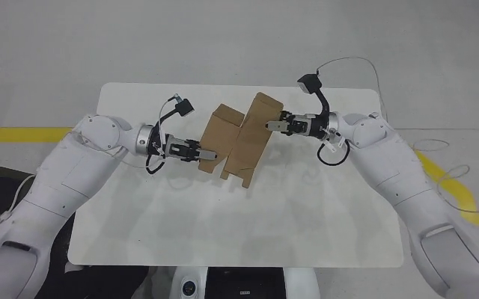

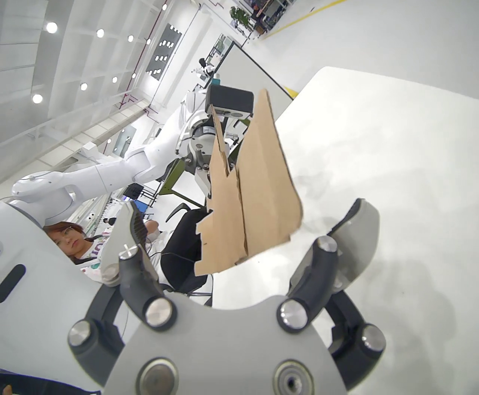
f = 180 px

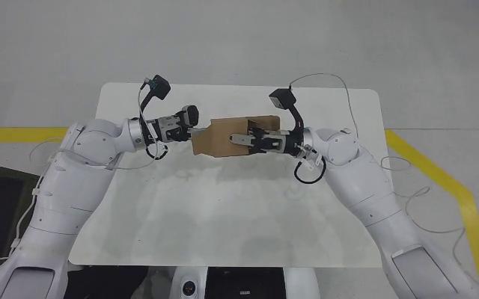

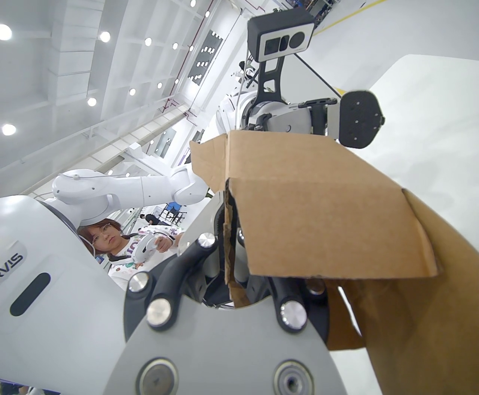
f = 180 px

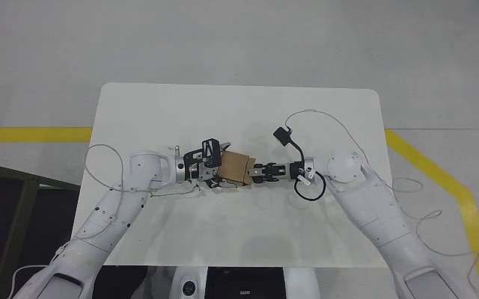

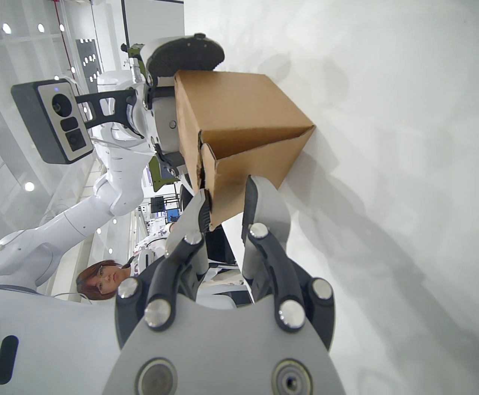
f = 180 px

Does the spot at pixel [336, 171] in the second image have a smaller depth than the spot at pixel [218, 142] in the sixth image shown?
no
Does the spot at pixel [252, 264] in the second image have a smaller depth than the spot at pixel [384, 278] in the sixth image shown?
no
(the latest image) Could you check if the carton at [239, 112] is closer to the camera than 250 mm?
yes
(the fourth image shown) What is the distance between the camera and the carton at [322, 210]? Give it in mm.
73
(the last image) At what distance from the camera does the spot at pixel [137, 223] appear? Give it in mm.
5671
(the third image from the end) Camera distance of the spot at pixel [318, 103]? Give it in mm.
197
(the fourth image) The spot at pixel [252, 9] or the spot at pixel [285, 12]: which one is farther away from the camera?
spot at pixel [252, 9]
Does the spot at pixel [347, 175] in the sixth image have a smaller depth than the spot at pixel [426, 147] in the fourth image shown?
yes
